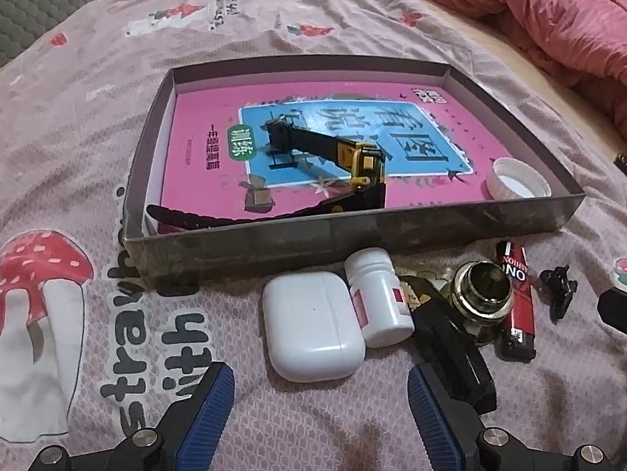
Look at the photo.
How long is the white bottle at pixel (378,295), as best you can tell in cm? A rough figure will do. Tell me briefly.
5 cm, roughly.
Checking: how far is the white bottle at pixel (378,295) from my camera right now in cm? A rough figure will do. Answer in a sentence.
It's roughly 17 cm from the lens.
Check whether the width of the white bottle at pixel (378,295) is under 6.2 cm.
yes
